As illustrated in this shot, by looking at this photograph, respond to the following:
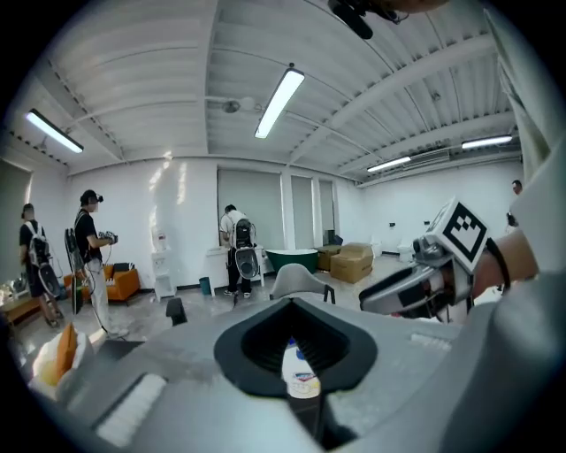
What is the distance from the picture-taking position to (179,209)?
2.16 metres

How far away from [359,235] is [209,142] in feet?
16.50

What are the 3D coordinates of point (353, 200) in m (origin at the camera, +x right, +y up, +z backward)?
(2.319, 0.941, -4.190)

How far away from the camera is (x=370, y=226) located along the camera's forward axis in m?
4.09

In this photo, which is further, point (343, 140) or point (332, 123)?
point (343, 140)

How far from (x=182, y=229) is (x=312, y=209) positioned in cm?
310.1

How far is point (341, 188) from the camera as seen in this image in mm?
3930

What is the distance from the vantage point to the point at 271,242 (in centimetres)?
313.4

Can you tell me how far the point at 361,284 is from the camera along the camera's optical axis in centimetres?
204.5

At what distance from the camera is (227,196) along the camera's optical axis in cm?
268.8

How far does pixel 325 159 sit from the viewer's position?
3147 millimetres

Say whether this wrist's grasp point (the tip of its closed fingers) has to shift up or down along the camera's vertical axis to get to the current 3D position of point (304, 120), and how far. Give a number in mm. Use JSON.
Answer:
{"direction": "up", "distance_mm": 1706}

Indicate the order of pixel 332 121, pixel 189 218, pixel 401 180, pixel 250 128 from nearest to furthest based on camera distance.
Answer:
pixel 332 121 < pixel 250 128 < pixel 189 218 < pixel 401 180

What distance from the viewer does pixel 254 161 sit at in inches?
111.03

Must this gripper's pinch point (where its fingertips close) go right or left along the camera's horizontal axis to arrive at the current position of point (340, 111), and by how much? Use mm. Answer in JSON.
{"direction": "right", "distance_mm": 798}

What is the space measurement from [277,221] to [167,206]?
92.76 inches

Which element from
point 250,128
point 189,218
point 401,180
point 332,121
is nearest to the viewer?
point 332,121

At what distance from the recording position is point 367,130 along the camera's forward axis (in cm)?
187.8

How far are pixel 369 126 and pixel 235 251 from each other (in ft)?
9.88

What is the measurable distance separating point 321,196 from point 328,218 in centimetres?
66.6

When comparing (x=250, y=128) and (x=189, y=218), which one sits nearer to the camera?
(x=250, y=128)

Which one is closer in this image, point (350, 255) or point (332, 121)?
point (332, 121)

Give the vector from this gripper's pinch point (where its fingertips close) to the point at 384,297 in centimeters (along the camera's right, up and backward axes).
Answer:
(12.1, -3.7, -2.8)

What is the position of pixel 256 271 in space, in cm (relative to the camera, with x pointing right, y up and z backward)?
(-40.1, -62.0, -184.2)

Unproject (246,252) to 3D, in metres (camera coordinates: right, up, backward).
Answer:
(-0.548, -0.349, -1.837)

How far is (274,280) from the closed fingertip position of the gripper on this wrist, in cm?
269.5

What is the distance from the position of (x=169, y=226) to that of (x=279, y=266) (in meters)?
2.25
